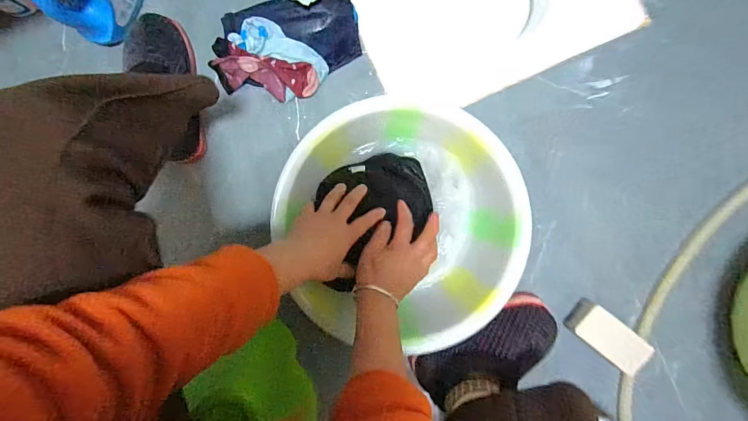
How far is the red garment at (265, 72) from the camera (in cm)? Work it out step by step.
Edges: (209, 62), (316, 91)
True size ≈ 17.8 cm
Size in pixels = √((316 - 209)² + (91 - 62)²) = 111 px
Focal length ≈ 390 px
Depth = focal length × true size / size in pixels = 390 × 17.8 / 111 = 62.5 cm
